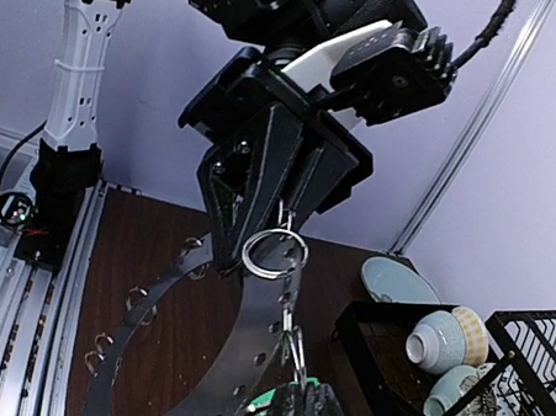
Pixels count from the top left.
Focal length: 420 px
(1) How far back from the lens is the spot at <51, 49>?
Solution: 0.621 m
(2) How far back from the lens is the spot at <171, 142>?
Solution: 0.767 m
(3) How far back from the lens is the spot at <359, 113>?
Solution: 0.191 m
(4) How far back from the lens is the spot at <385, 138>?
Solution: 0.859 m
(5) How far back from the lens is the spot at <443, 270>?
Solution: 0.884 m
(6) How far back from the lens is the spot at <30, 75>?
Solution: 0.637 m
(7) How much is the distance from the spot at <443, 270> to the spot at <385, 138>?
Solution: 0.325 m
(8) Could you estimate how far the spot at <392, 368> is from the camera?
Solution: 0.623 m
